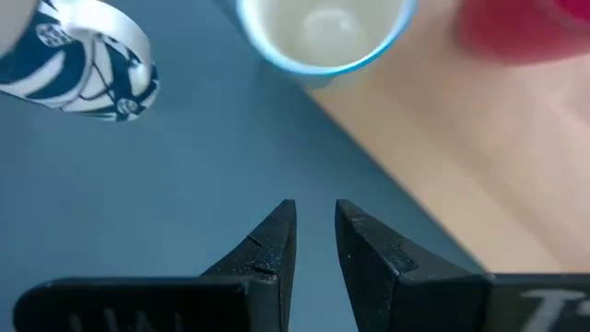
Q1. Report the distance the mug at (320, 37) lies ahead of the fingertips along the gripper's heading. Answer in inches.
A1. 7.0

